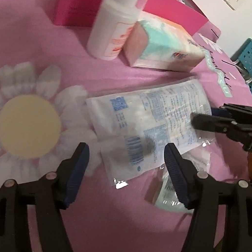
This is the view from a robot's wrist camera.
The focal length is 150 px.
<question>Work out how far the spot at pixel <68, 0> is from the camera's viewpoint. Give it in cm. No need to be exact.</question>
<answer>13cm</answer>
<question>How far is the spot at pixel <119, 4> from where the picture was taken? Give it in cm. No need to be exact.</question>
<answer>11cm</answer>
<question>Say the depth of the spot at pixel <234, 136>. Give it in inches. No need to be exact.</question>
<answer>5in</answer>
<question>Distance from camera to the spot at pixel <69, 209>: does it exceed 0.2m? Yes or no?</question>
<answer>No</answer>
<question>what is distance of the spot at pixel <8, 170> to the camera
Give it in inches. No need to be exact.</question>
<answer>4in</answer>
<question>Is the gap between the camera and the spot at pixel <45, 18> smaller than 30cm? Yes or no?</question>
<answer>Yes</answer>
